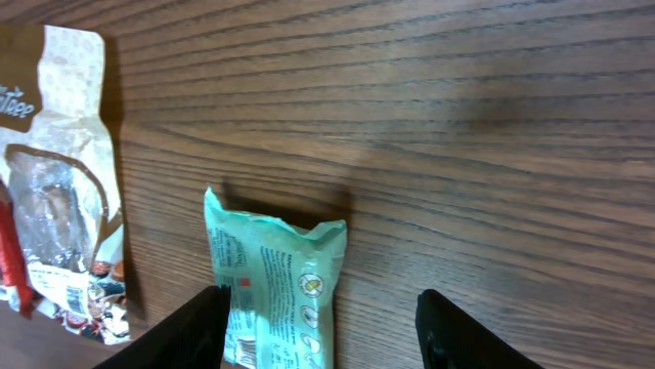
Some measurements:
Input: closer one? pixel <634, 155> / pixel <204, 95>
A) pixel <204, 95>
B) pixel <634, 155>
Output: B
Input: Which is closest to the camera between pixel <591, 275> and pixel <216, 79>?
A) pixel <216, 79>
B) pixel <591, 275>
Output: B
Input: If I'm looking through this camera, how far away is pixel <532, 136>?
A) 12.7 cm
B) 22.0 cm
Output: A
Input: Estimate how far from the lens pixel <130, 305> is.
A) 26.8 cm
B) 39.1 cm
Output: A
